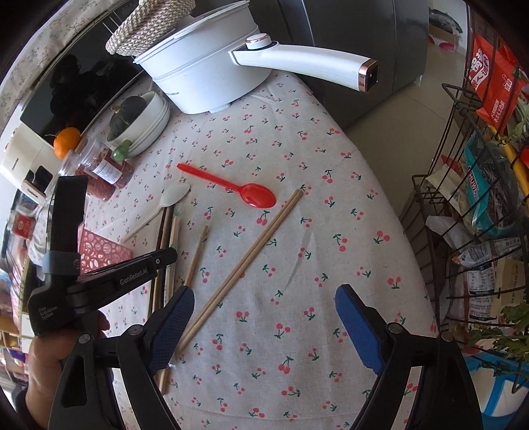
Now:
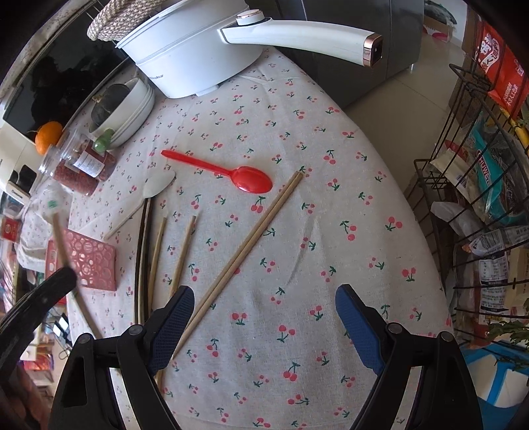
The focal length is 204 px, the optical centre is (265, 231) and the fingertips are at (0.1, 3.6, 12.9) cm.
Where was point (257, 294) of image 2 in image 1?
[258, 295]
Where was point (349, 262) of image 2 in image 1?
[340, 270]
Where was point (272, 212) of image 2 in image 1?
[275, 225]
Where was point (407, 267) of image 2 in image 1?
[392, 275]
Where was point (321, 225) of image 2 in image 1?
[317, 237]
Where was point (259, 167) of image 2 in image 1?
[265, 184]
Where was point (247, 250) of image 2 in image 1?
[251, 257]
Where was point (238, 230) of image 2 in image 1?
[245, 239]
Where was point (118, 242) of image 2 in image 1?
[134, 246]
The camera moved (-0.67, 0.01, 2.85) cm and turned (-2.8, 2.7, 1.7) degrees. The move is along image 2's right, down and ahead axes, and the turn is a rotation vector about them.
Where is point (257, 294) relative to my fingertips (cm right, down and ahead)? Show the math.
Match in image 1: (258, 295)
Lens distortion: small
Without the rotation = (258, 295) rotated by (2.8, -2.7, -1.7) degrees = (250, 285)
Disparity in y = 285 − 294 = -9 px, too small to triangulate
Depth by eye ≈ 17.2 cm
Right of the camera ≈ -0.8 cm
Down from the camera ≈ 5.5 cm
Offset = (right, down, depth) − fingertips = (-0.8, 5.5, 17.2) − (0.1, 3.6, 12.9) = (-0.9, 1.9, 4.3) cm
Between the fingers? no
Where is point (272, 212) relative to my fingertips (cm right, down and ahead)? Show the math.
Match in image 1: (275, 225)
Lens distortion: small
Without the rotation = (275, 225) rotated by (2.8, -2.7, -1.7) degrees = (265, 215)
Disparity in x = 265 − 272 = -7 px, too small to triangulate
Depth by eye ≈ 18.8 cm
Right of the camera = (x − centre x) × depth ÷ focal length = (272 − 265) × 18.8 ÷ 204 = 0.6 cm
Down from the camera = (y − centre y) × depth ÷ focal length = (212 − 231) × 18.8 ÷ 204 = -1.8 cm
Offset = (right, down, depth) − fingertips = (0.6, -1.8, 18.8) − (0.1, 3.6, 12.9) = (0.5, -5.4, 5.9) cm
Between the fingers? no
